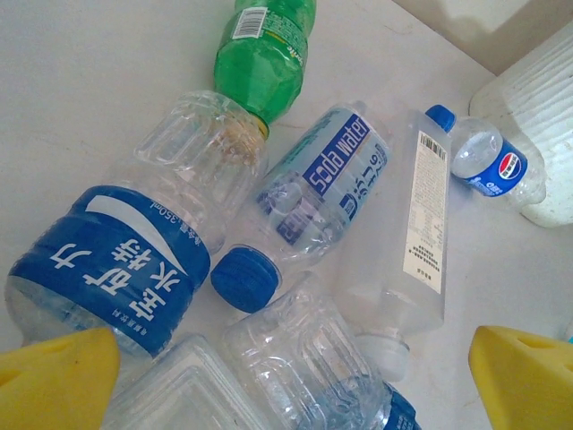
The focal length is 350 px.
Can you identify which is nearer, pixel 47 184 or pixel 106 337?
pixel 106 337

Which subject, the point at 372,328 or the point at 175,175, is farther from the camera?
the point at 372,328

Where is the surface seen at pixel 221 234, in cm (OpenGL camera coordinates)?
(-3.0, -0.9, -16.1)

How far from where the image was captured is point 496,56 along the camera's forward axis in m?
0.601

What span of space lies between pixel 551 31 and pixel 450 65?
0.213 meters

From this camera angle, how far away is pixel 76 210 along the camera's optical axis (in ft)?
0.432

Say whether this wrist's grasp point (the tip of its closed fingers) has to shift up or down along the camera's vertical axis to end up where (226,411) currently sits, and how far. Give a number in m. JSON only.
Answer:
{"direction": "down", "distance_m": 0.039}

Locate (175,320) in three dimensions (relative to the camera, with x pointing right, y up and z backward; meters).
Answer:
(-0.044, -0.042, -0.138)

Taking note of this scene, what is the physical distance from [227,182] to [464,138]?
27.6cm

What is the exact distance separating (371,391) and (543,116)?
37.9 centimetres

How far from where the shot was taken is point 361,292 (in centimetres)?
21.1

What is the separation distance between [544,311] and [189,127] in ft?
1.407

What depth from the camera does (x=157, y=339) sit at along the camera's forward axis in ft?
0.421

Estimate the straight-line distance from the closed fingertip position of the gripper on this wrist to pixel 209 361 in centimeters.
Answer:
5.4

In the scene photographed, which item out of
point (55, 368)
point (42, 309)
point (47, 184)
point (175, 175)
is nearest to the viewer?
point (55, 368)

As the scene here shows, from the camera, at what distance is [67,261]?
11.6 centimetres

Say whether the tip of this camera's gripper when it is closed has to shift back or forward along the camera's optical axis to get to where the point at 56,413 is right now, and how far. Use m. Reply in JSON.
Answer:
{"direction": "back", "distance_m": 0.021}

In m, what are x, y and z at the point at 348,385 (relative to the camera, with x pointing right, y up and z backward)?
(0.027, -0.075, -0.154)

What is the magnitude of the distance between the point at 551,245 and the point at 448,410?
0.322 meters

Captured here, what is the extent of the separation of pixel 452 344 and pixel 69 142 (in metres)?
0.310

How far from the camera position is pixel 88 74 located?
0.206 meters

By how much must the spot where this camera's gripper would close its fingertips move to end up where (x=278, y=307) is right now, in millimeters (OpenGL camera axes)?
(-5, -6, -61)

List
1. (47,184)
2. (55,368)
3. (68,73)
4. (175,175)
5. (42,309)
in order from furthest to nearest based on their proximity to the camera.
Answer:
(68,73), (47,184), (175,175), (42,309), (55,368)

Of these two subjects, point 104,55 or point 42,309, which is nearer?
point 42,309

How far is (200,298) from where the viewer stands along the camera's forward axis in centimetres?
19.3

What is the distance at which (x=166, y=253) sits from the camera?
0.432ft

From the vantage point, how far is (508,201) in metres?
0.374
